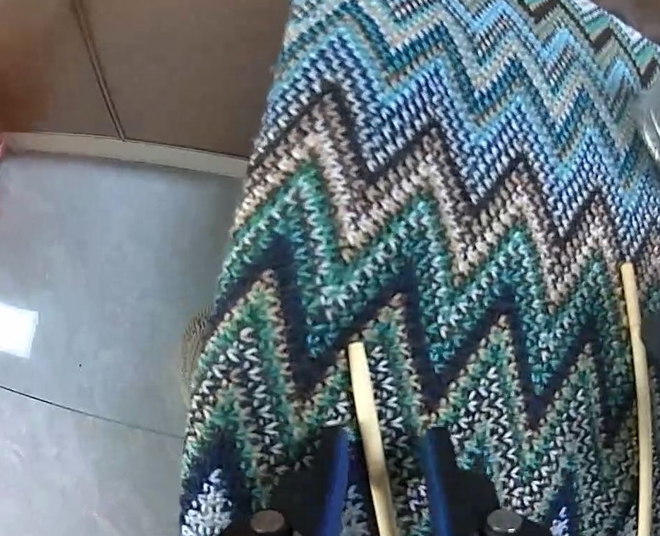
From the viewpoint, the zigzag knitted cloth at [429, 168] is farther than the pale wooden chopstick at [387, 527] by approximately 3.6 cm.
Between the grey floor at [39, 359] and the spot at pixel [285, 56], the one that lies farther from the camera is the grey floor at [39, 359].
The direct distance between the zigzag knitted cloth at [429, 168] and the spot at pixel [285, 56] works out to 7.0 cm.
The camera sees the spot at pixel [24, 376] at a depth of 52.2 cm.
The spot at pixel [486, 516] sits 7.2 cm from the camera.
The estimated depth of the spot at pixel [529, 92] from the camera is 17.9 cm.
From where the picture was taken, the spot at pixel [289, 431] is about 11.7 cm away.
